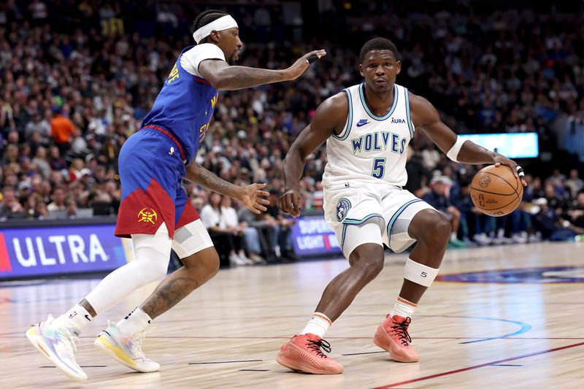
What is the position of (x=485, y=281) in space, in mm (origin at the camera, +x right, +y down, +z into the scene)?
(2373, 1064, 11086)

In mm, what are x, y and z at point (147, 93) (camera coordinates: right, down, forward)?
(-3309, -2317, 20672)

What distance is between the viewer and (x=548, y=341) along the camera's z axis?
5840mm

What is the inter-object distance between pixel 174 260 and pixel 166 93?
1038 centimetres

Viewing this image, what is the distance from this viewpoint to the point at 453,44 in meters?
31.1

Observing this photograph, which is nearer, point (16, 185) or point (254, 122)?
point (16, 185)

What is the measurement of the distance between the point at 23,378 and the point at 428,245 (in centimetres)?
248

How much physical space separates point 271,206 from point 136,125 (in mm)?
3275

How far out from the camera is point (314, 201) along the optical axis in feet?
62.6

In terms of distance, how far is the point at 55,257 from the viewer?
13828 millimetres

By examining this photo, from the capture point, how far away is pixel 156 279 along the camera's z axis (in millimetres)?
5156

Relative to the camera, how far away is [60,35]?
71.3 ft

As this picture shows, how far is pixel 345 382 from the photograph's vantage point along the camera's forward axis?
4594 mm

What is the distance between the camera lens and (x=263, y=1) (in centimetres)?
2994

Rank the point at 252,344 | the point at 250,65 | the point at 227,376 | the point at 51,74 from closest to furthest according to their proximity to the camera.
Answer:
1. the point at 227,376
2. the point at 252,344
3. the point at 51,74
4. the point at 250,65

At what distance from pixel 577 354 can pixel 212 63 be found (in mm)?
2674

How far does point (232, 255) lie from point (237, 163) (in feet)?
8.37

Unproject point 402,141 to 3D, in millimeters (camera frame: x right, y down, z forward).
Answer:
(701, -333, 5742)

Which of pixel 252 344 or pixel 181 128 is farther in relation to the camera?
pixel 252 344

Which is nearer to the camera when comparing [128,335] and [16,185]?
[128,335]

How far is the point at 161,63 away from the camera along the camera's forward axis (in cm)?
2283

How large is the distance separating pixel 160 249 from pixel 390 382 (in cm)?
148

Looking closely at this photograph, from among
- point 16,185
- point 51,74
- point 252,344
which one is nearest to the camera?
point 252,344
